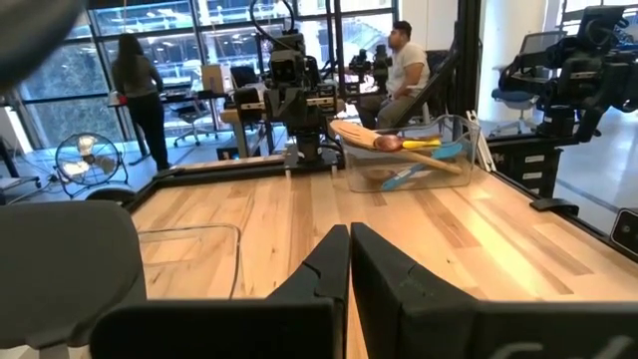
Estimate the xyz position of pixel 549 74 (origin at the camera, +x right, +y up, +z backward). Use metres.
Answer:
(0.541, 0.257, -0.757)

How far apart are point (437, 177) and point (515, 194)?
0.143 m

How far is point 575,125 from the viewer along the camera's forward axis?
76.3 cm

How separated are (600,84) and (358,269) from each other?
900 mm

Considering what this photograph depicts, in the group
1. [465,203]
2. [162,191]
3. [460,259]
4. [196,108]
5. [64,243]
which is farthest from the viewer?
[196,108]

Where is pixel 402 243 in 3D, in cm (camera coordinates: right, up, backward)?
(11.1, -8.4, -44.5)

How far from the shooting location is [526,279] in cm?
35.2

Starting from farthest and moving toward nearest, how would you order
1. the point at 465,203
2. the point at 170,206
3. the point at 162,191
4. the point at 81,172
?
the point at 81,172 → the point at 162,191 → the point at 170,206 → the point at 465,203

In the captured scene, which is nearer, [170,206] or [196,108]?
[170,206]

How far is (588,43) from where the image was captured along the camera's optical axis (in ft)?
2.290

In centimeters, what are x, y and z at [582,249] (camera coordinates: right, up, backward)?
(31.9, -8.2, -39.0)

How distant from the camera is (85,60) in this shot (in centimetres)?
422.9

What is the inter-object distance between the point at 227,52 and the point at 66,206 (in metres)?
4.415

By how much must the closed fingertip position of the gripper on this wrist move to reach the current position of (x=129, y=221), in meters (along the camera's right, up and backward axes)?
(-0.192, -0.018, -0.195)

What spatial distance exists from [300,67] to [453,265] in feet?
1.349

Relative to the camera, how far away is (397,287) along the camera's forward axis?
0.210 ft

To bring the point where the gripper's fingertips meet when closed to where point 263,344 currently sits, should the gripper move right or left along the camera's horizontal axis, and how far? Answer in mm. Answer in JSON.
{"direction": "left", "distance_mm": 17}

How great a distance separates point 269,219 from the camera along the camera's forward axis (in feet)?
1.822

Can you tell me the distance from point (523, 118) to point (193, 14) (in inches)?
164.32

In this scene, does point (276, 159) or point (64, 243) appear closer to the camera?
point (64, 243)

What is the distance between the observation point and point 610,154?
3.016 metres

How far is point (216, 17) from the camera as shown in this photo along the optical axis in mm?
4114

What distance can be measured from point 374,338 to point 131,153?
15.385ft

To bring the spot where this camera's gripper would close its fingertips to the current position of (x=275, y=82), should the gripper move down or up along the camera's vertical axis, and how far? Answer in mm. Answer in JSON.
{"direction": "up", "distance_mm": 199}

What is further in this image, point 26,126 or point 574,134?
point 26,126

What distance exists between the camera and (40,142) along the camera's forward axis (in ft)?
14.451

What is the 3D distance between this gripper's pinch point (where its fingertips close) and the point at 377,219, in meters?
0.417
